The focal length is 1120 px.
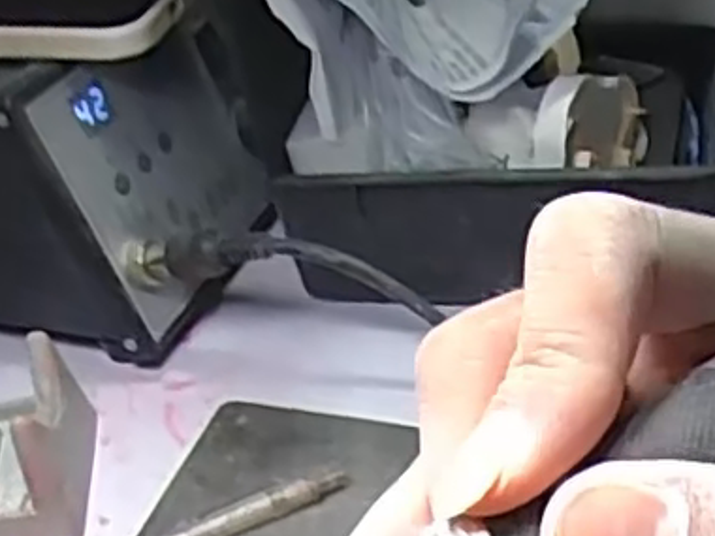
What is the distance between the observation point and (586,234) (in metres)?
0.16

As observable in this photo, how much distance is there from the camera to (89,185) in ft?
1.32

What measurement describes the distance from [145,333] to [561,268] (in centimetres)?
27.9

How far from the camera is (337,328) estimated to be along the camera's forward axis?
1.453ft

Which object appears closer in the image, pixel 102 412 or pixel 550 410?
pixel 550 410

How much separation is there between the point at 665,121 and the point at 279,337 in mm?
185

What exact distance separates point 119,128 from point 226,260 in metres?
0.07

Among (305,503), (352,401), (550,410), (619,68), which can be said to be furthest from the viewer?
(619,68)

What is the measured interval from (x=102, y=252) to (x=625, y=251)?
0.28 metres

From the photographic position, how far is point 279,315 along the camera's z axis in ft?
1.49

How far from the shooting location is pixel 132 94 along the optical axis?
42.7 centimetres

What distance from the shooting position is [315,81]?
0.41 metres

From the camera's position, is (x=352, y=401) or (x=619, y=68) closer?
(x=352, y=401)

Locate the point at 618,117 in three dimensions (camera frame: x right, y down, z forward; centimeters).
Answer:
(10.4, -6.0, 44.8)

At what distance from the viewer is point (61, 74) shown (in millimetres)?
397

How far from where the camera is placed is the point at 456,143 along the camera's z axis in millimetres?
397

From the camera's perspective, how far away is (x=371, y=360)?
1.388 feet

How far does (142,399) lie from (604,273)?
28.7 centimetres

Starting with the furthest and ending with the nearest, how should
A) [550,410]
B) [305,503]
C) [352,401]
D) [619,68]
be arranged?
[619,68]
[352,401]
[305,503]
[550,410]

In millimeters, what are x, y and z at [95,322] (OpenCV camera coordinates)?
(-98, 20, 421)

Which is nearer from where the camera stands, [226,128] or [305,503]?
[305,503]

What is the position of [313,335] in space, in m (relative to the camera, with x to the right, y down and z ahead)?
(-0.017, 0.027, 0.441)

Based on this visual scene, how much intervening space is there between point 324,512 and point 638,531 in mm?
224
